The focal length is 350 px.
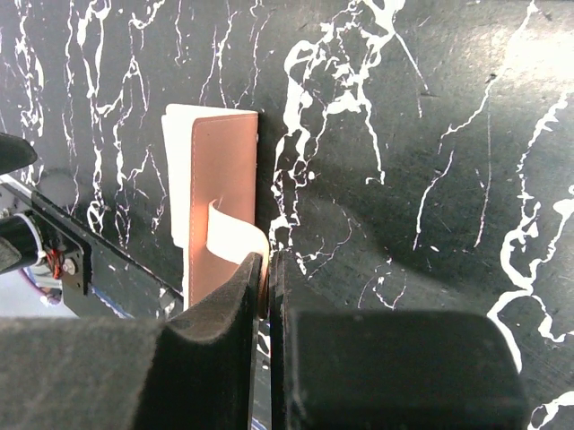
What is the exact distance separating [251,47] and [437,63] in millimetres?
108

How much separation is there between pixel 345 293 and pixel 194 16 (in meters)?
0.203

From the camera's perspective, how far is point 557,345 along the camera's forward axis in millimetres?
162

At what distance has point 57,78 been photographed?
1.085 feet

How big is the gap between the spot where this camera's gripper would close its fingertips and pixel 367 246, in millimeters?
75

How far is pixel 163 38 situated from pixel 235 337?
241 millimetres

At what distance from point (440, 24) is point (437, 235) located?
0.099 meters

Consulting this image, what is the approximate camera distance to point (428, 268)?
0.611 ft

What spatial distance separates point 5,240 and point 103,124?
183 mm

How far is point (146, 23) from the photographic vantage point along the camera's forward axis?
0.253 meters

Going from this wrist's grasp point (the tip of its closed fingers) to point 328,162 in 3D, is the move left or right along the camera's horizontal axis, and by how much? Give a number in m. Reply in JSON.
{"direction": "right", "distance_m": 0.032}

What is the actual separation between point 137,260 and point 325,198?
21.0 cm

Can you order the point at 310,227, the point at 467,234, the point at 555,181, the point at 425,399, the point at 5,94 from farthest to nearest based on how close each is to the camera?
1. the point at 5,94
2. the point at 310,227
3. the point at 467,234
4. the point at 555,181
5. the point at 425,399

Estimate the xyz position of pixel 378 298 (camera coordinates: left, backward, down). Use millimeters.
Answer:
(-53, -205, 47)

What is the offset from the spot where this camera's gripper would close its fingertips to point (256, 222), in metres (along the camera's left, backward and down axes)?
(0.013, -0.092, -0.014)

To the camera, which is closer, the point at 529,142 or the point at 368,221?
the point at 529,142

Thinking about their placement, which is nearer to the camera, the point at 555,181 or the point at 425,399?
the point at 425,399

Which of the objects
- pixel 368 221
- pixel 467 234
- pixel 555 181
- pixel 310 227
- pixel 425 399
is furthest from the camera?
pixel 310 227

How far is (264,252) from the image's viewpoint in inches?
5.64

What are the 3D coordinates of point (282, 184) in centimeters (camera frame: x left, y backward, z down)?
(0.4, -22.3, -2.2)

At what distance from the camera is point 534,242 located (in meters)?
0.157

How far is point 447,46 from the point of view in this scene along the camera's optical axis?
157 millimetres

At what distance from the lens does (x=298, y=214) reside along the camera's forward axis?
222 mm

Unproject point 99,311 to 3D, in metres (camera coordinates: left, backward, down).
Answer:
(0.213, -0.395, 0.105)

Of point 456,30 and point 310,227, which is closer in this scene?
point 456,30

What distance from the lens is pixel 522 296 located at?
0.541 feet

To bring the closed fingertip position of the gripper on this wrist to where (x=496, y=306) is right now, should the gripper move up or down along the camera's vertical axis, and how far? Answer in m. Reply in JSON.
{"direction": "down", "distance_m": 0.027}
